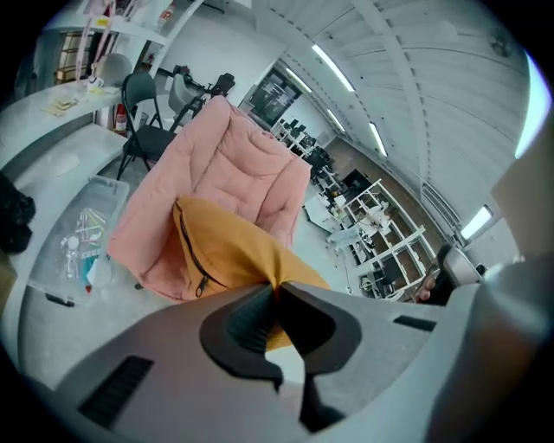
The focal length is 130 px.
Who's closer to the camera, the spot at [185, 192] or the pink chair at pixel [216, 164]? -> The spot at [185, 192]
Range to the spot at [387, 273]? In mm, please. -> 2308 millimeters
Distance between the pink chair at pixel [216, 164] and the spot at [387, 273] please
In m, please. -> 3.680 meters
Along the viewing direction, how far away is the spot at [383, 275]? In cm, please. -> 220.9 centimeters
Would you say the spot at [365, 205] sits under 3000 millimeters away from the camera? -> Nope
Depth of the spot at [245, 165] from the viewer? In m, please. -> 0.616 meters
